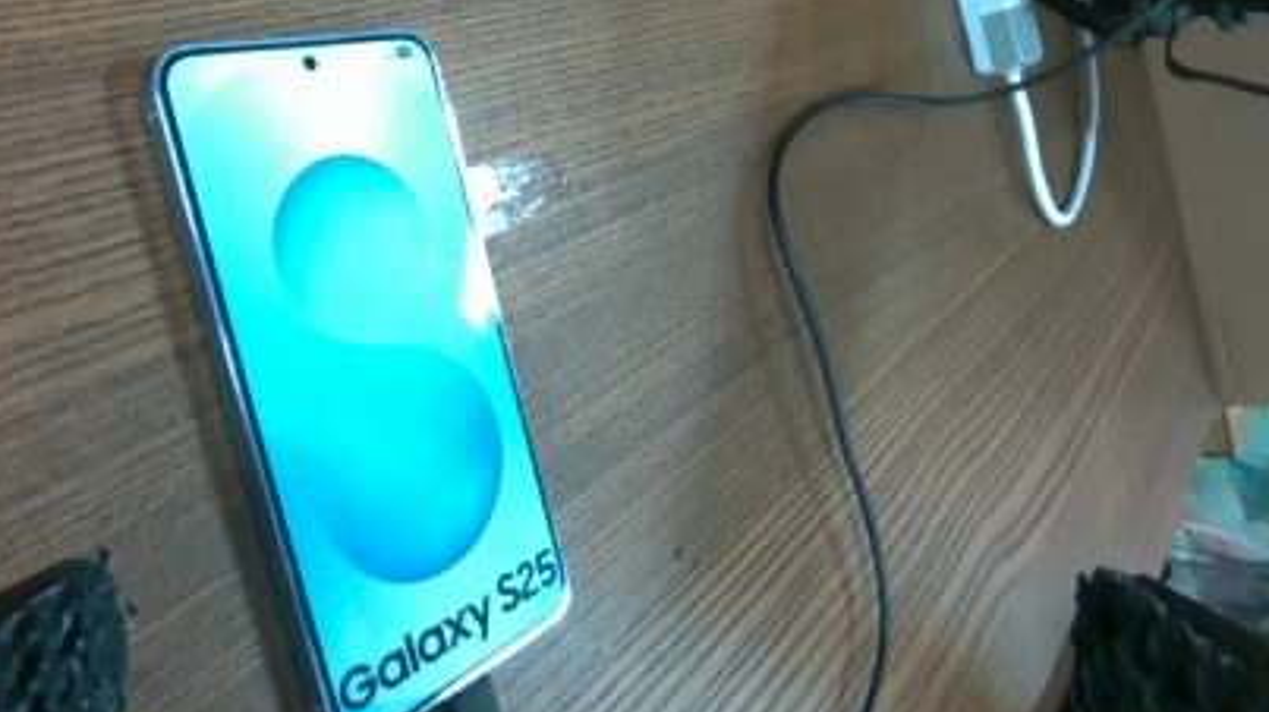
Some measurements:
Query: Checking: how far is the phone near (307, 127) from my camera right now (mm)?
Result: 216 mm from the camera.
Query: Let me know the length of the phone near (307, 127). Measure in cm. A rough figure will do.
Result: Approximately 15 cm.
